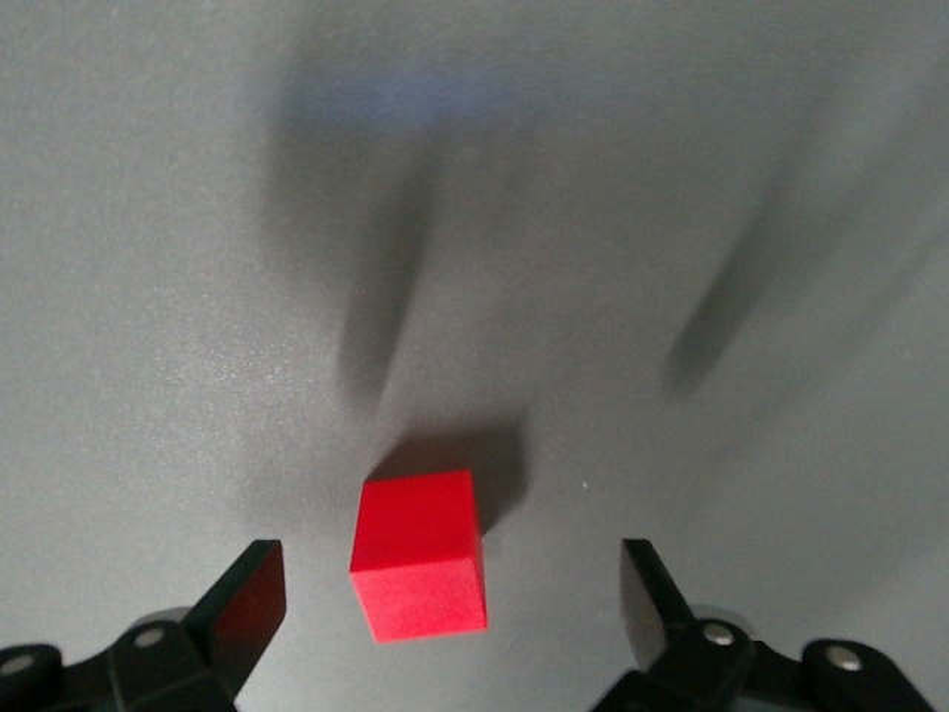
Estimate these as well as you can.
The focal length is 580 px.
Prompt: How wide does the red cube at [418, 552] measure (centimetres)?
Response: 3.5

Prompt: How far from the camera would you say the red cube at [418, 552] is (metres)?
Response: 0.155

